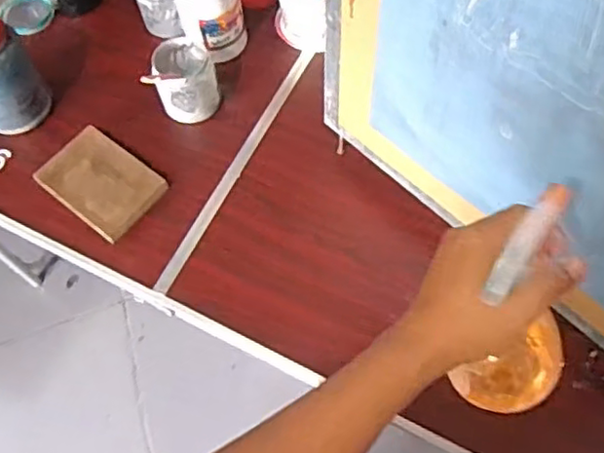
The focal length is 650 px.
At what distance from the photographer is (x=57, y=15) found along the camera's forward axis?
1.020m

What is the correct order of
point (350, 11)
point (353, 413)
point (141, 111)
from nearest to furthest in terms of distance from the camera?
point (353, 413), point (350, 11), point (141, 111)

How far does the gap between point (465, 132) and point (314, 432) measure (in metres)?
0.343

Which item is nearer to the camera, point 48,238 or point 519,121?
point 519,121

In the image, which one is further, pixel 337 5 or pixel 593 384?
pixel 593 384

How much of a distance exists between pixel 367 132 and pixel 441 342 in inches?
15.04

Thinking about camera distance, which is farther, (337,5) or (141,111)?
(141,111)

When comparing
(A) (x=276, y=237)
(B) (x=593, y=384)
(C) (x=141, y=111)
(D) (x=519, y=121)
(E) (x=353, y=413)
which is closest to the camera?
(E) (x=353, y=413)

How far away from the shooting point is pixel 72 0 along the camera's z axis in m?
1.005

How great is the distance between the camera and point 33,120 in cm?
91.2

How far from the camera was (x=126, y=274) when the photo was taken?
0.826 m

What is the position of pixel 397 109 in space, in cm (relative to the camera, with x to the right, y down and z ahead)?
(10.3, -12.7, 68.2)

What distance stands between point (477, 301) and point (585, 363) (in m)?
0.404

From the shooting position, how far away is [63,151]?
893mm

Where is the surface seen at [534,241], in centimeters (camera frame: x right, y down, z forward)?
(14.9, 0.7, 42.4)

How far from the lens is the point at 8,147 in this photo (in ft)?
3.001

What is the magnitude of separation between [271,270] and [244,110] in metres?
0.257

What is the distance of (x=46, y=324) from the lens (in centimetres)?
152.5

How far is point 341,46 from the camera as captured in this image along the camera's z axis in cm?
67.9

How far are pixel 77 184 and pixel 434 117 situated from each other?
19.08 inches

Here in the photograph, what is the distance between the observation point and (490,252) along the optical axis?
17.02 inches

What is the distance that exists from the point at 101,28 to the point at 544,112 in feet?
2.518

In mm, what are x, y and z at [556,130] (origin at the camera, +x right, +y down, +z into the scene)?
(208, -80, 520)
